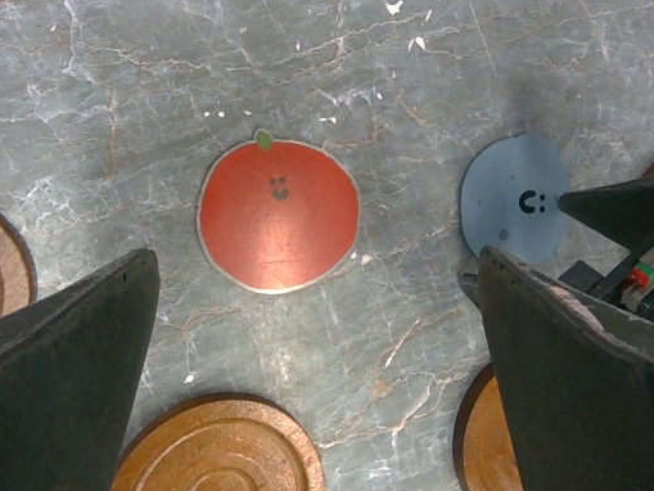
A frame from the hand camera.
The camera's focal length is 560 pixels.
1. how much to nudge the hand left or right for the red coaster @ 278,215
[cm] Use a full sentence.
Centering the tool tip on the red coaster @ 278,215 calls for a sideways translation of 2.0 cm left.
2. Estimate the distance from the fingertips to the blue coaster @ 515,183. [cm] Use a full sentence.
The distance from the fingertips to the blue coaster @ 515,183 is 23.2 cm.
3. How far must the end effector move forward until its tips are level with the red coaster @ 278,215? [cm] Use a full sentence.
Looking down the gripper's axis, the fingertips are behind the red coaster @ 278,215 by 9.4 cm.
